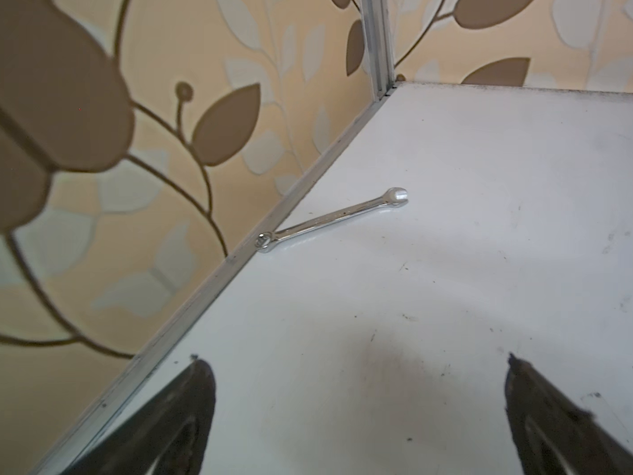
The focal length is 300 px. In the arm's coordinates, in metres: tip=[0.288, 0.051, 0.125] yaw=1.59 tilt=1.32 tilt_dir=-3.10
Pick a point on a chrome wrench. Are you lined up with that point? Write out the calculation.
Chrome wrench: at (331, 220)
Where the gripper would land if lowered straight down: (384, 464)
Offset right in the image ≈ -0.042 m
Offset up in the image ≈ 0.194 m
Image right, in the arm's axes = (cos(yaw), sin(yaw)) = (cos(1.59), sin(1.59)) = (-0.019, 1.000)
Image up, in the arm's axes = (-sin(yaw), cos(yaw)) = (-1.000, -0.019)
Move = offset right · image right + offset up · image up = -0.042 · (-0.019, 1.000) + 0.194 · (-1.000, -0.019) = (-0.193, -0.046) m
Target = tip + move = (0.288, 0.051) + (-0.193, -0.046) = (0.095, 0.005) m
Distance to move = √((-0.193)² + (-0.046)²) = 0.198 m
Lined up (within 0.02 m)? 0.198 ≥ 0.02, so no
